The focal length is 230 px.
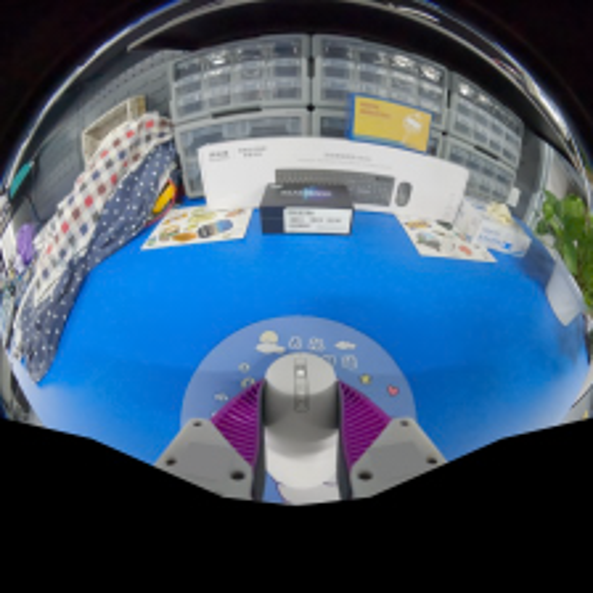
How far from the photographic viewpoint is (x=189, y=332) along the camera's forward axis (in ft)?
0.796

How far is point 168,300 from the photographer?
0.274 m

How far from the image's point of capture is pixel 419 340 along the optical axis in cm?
23.4

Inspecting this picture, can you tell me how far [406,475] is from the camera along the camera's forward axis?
5.6 cm

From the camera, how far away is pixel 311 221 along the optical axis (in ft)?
1.132

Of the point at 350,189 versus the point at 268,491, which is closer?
the point at 268,491

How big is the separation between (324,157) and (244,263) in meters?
0.228

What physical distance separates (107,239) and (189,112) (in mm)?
306

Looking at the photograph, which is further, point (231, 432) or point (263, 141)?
point (263, 141)

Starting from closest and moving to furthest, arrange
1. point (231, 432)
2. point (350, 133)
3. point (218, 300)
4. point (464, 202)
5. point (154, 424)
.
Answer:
point (231, 432) < point (154, 424) < point (218, 300) < point (350, 133) < point (464, 202)

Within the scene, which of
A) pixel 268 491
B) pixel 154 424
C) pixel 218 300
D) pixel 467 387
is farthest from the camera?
pixel 218 300

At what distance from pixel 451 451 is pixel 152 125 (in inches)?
29.65

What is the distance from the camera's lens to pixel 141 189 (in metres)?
0.343

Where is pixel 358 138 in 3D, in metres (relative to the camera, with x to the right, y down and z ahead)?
(0.104, -0.264, 0.314)

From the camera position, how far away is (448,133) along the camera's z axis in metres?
0.309

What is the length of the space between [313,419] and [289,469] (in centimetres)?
5.8

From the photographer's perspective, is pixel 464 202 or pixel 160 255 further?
pixel 464 202

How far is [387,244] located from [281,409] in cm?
31.3

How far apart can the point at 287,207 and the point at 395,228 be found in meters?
0.203

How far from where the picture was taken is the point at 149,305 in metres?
0.268

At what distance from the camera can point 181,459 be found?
6.5cm

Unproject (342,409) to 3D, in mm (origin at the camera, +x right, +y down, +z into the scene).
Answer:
(25, 61, 113)

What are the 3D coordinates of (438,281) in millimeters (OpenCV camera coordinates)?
(208, -20, 296)
